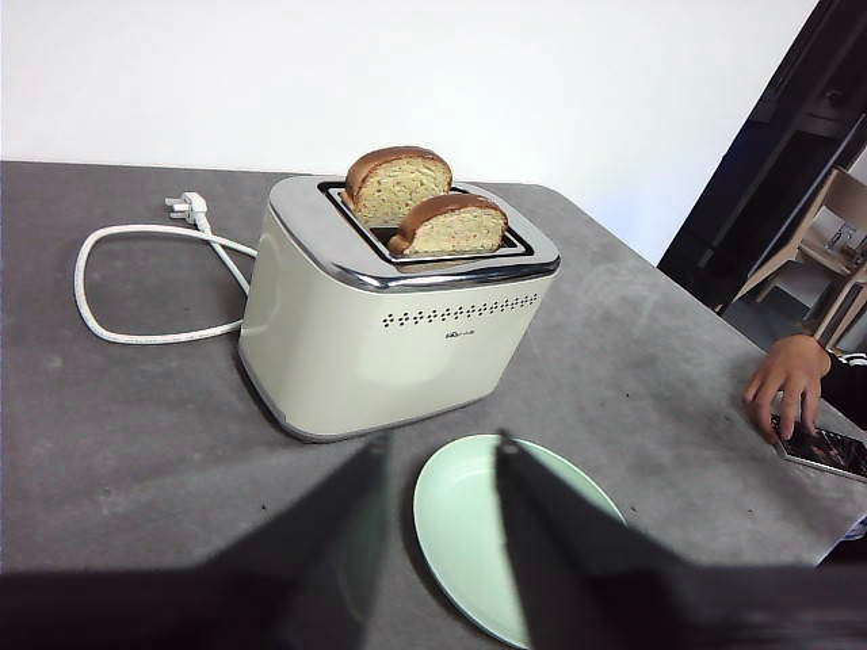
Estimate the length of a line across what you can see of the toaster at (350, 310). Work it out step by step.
Real size ≈ 24.8 cm
Edges: (247, 305), (532, 319)
Size in pixels = √((532 - 247)² + (319 - 305)²) = 285 px
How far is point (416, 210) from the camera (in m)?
0.446
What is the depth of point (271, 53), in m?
0.784
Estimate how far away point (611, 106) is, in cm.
125.6
